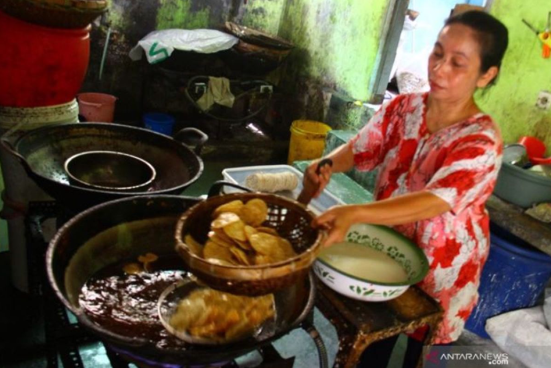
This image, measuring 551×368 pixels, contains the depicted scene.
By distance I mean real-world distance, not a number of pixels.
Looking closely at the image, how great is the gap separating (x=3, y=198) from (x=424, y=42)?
7972mm

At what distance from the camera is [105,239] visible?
5.57 ft

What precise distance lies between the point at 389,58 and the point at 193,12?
112 inches

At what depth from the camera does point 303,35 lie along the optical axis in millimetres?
6212

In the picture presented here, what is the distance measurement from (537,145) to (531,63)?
638 mm

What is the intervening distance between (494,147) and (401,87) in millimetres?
5144

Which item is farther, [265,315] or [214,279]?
[265,315]

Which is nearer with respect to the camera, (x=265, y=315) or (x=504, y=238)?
(x=265, y=315)

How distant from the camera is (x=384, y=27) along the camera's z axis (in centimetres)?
477

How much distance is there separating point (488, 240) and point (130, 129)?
187cm

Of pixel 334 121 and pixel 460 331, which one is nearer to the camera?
pixel 460 331

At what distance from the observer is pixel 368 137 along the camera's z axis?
2107 mm

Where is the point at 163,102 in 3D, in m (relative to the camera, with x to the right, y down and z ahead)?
(-1.54, -1.11, 6.04)

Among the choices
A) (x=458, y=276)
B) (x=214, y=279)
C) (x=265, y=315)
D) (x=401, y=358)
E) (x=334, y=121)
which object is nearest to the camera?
(x=214, y=279)

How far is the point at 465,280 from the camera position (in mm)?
1918

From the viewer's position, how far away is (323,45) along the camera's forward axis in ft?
19.0

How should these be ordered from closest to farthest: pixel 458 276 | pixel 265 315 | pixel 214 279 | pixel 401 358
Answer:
pixel 214 279 → pixel 265 315 → pixel 458 276 → pixel 401 358

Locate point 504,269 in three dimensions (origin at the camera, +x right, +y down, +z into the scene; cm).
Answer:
(157, 59, 303)

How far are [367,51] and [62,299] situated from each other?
4484 millimetres

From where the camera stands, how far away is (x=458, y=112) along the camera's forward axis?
184 centimetres

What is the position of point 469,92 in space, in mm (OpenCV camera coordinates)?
(789, -370, 1791)

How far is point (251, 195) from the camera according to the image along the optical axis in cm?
150

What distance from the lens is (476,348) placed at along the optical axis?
3190mm
